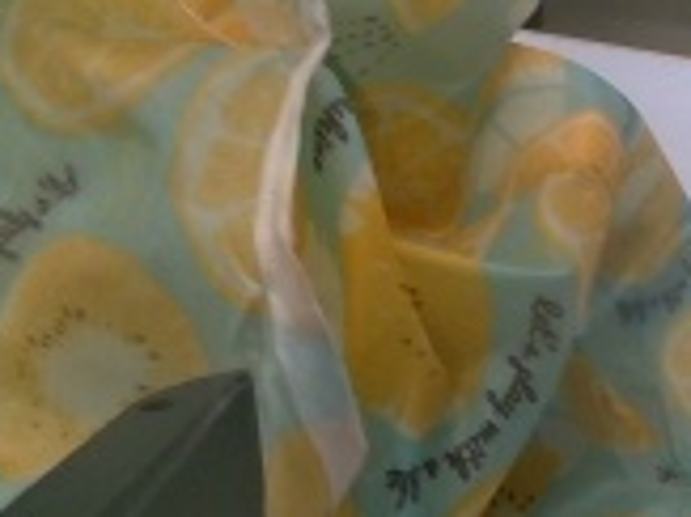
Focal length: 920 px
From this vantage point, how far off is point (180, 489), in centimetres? 7.7 centimetres.
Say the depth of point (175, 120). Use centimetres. 15.3 centimetres.
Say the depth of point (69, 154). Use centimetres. 16.2 centimetres.
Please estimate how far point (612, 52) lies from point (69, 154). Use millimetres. 470 millimetres.
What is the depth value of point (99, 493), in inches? 2.8 inches.
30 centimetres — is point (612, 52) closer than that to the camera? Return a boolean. False
